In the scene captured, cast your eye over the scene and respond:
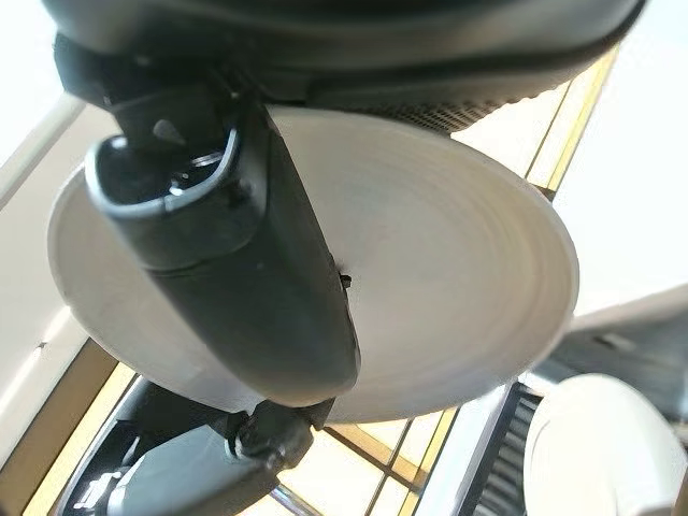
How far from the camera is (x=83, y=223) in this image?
0.106 metres

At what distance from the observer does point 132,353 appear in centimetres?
15.4

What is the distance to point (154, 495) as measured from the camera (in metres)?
0.138

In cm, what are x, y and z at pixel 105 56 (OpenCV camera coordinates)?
(-3.1, -2.8, 4.2)

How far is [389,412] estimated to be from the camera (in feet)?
0.649

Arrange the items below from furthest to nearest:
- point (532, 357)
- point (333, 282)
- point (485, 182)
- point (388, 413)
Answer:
point (388, 413) > point (532, 357) > point (485, 182) > point (333, 282)

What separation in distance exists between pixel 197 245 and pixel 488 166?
3.07 inches

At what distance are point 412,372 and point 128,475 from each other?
14.7cm

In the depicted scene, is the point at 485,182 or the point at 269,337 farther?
the point at 485,182

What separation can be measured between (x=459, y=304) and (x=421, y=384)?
0.060 meters

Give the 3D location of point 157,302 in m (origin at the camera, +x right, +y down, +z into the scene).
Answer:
(-0.081, 0.016, 0.143)

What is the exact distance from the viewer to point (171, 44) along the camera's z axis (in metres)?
0.042

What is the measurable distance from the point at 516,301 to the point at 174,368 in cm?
16.7

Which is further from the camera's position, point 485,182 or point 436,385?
point 436,385

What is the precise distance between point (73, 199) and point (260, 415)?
114 millimetres

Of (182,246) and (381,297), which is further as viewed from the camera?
(381,297)

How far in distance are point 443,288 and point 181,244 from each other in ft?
0.397

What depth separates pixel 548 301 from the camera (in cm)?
12.7

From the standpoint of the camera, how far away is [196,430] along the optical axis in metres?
0.155

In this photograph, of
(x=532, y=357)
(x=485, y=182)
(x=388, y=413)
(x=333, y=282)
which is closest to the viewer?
(x=333, y=282)

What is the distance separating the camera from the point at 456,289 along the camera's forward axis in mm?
146

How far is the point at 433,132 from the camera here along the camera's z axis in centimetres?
7.5

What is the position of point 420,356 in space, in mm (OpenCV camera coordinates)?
(43, 49, 176)
